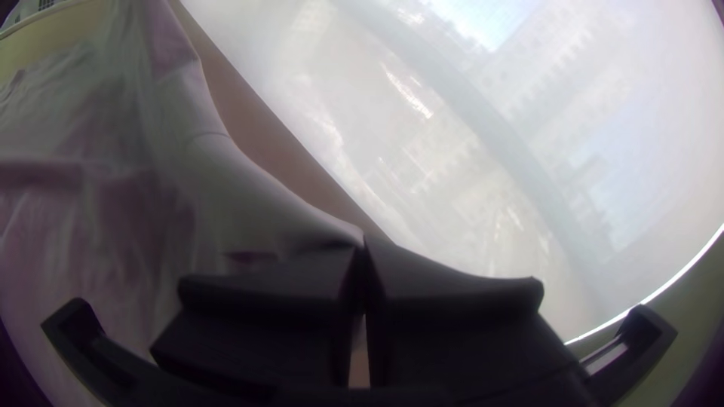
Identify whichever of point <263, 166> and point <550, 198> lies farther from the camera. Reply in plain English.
Point <550, 198> is further.
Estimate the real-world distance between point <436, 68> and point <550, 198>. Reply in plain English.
Roughly 13.4 inches.
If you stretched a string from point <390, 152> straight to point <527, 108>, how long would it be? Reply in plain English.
Approximately 11.7 inches.
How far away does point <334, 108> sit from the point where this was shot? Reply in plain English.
Roughly 22.7 inches from the viewpoint.
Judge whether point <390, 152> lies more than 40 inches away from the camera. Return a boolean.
False
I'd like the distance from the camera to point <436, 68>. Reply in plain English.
Roughly 17.7 inches.
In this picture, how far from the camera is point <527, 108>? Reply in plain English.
About 15.3 inches from the camera.
